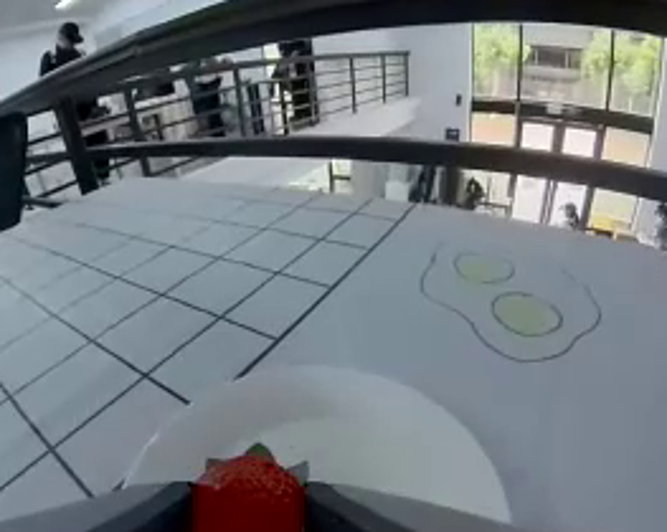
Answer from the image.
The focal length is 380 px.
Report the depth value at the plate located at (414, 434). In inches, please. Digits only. 6.3
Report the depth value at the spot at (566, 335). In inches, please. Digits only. 8.9
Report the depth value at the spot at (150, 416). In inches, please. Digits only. 6.9
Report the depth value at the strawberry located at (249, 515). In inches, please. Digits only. 3.4
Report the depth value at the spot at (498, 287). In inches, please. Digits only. 10.9
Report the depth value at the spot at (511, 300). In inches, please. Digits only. 10.3
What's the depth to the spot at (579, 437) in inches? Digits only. 6.4
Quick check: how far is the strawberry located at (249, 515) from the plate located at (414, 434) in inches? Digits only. 3.7
